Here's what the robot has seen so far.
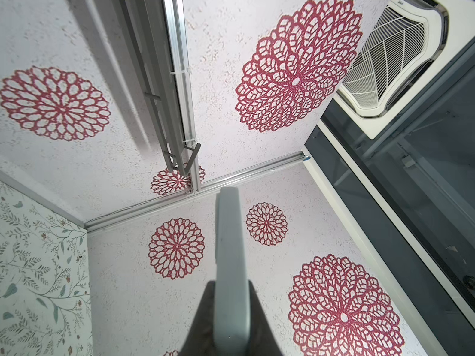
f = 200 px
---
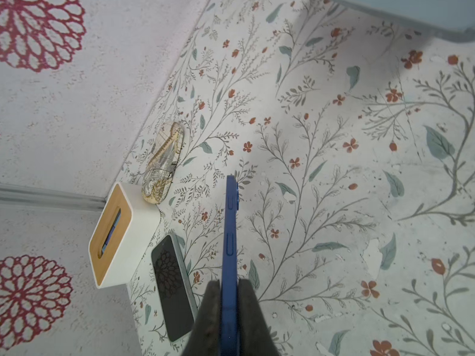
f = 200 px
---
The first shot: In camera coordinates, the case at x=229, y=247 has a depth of 79 millimetres.
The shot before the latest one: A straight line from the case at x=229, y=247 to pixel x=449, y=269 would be 2306 millimetres long.
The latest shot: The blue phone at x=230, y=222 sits 128 millimetres from the camera.
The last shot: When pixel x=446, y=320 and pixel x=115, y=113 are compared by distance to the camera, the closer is pixel x=446, y=320.
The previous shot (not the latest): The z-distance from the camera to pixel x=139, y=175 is 652 millimetres.
